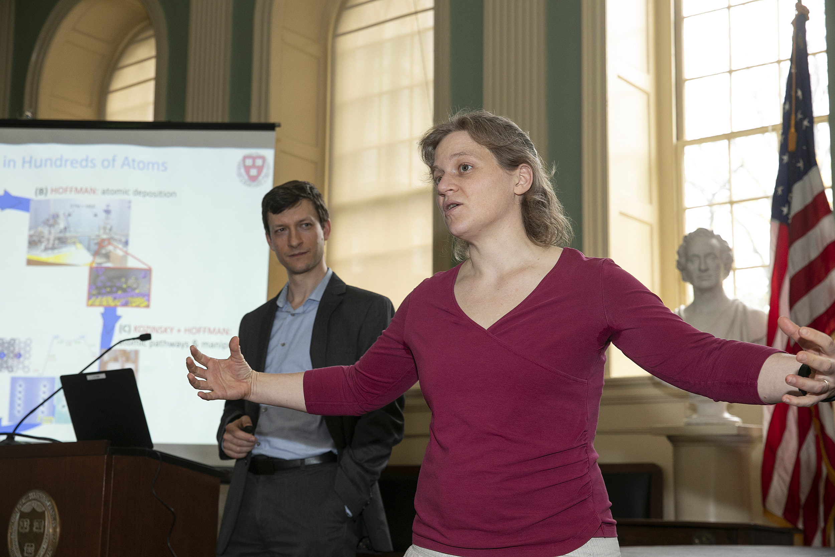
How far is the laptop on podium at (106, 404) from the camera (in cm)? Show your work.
Edges: (60, 376), (152, 448)
Real size ≈ 33.5 cm
Size in the image = √((152 - 60)² + (448 - 376)²) = 117 px
Focal length ≈ 810 px
Depth = focal length · real size / size in the image = 810 · 33.5 / 117 = 231.9 cm
